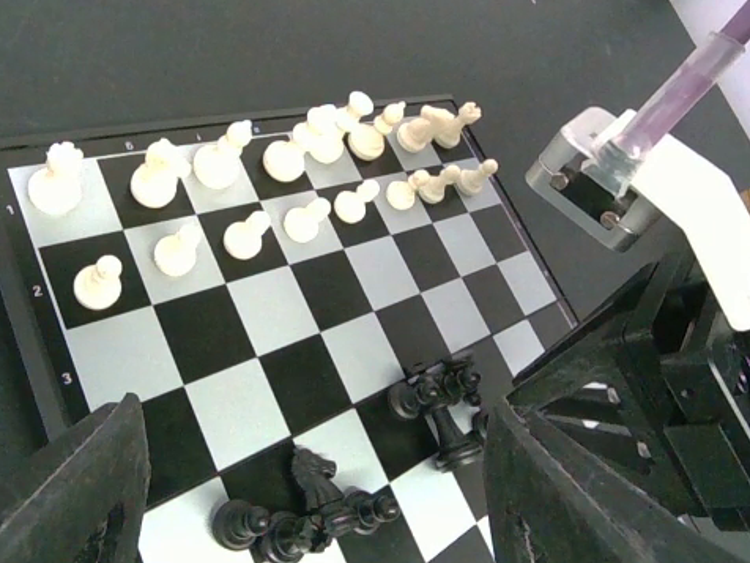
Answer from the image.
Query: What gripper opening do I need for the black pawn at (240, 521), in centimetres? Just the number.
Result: 1.7
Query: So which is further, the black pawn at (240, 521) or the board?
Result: board
